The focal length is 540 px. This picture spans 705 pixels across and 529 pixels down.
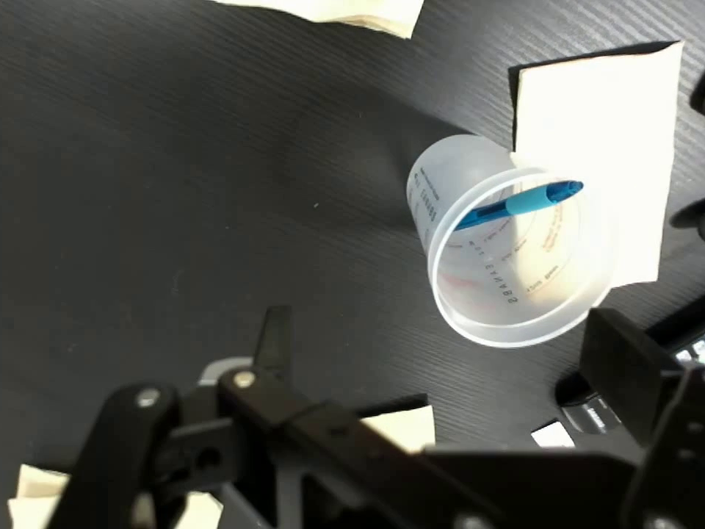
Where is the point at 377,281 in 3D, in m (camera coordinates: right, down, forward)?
(0.018, 0.012, 0.380)

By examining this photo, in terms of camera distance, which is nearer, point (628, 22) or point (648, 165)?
point (628, 22)

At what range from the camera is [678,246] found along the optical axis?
39.7 cm

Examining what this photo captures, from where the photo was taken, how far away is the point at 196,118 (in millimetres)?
310

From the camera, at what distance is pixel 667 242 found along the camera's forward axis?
39.4 cm

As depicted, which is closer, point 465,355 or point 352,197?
point 352,197

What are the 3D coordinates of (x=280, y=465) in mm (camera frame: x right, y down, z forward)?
(-13, 36, 95)

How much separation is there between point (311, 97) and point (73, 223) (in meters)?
0.167

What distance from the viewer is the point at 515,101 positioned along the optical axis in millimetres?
331

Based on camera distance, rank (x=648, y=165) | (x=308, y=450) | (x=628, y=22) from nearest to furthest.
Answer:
(x=308, y=450), (x=628, y=22), (x=648, y=165)

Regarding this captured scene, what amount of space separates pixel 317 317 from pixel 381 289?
0.050 m

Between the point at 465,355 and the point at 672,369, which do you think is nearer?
the point at 672,369

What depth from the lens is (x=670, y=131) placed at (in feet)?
1.152

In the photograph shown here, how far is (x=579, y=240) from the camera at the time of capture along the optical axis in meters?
0.283

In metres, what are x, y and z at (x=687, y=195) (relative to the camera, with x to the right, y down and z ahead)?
(0.229, -0.048, 0.377)

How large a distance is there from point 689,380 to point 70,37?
0.312 metres

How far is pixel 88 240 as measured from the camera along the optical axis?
13.26 inches

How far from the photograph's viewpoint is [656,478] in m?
0.080

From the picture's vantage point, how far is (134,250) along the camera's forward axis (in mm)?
344

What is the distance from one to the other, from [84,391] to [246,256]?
0.545ft

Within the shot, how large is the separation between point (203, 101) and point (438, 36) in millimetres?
138

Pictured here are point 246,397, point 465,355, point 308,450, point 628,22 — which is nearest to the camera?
point 308,450

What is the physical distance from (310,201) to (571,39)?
181 millimetres
